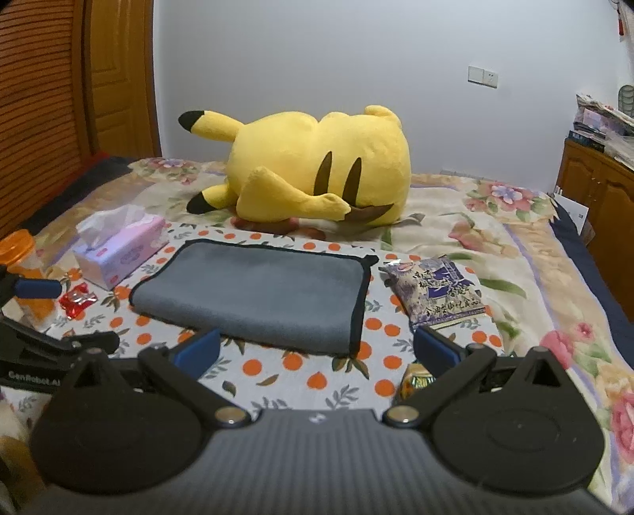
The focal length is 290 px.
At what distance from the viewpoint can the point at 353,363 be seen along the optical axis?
0.292 m

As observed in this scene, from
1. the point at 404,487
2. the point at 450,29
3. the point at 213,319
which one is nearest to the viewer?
the point at 404,487

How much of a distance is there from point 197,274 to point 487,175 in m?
1.571

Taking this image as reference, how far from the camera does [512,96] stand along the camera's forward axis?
1117 millimetres

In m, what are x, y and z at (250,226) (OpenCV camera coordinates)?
(-0.133, -0.065, 0.568)

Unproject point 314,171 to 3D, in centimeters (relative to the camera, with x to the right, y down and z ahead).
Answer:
(-0.7, -16.3, 52.8)

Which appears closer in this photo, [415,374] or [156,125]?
[415,374]

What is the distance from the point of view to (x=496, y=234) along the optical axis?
579 mm

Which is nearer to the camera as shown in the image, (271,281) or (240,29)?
(271,281)

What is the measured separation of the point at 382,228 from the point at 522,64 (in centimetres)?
141.0

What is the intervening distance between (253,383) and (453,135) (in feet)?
5.013

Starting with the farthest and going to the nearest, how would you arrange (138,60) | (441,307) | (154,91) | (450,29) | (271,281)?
(154,91)
(138,60)
(450,29)
(271,281)
(441,307)

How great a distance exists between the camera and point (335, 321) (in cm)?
30.6

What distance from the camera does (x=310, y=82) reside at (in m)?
1.350

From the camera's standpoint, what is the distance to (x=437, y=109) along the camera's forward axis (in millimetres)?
1281

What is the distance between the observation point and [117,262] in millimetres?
366

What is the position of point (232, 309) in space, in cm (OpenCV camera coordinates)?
(-9.8, 5.7, 32.3)

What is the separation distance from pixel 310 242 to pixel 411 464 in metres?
0.458

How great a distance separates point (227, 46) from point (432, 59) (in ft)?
3.662

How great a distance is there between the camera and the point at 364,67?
1.249m

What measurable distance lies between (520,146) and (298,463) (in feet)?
5.789

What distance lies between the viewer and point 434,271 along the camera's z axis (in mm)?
375

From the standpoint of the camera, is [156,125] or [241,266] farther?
[156,125]
